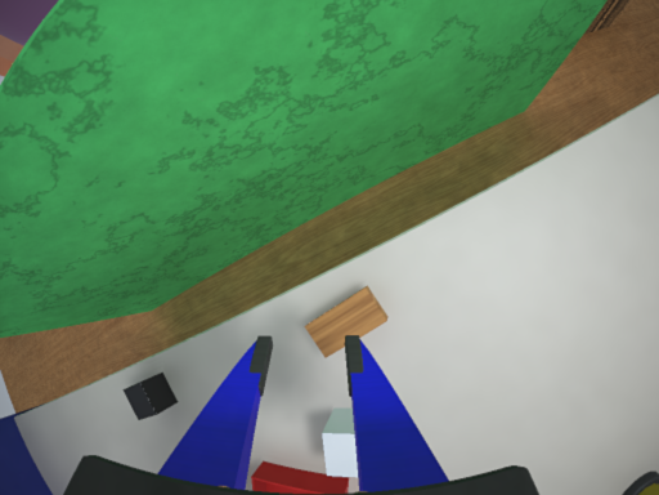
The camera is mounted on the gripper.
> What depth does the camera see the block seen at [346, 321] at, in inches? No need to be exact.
roughly 10 in
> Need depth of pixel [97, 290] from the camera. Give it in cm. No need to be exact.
roughly 75 cm
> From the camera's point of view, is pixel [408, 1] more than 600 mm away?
no
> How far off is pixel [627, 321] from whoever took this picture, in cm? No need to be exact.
roughly 22 cm
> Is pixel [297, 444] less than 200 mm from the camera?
no
